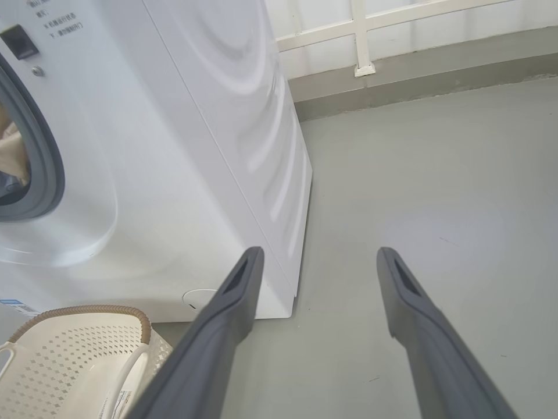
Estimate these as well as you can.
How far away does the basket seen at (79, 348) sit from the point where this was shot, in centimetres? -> 52.5cm
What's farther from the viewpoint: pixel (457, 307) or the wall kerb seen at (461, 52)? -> the wall kerb seen at (461, 52)
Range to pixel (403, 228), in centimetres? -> 52.1cm
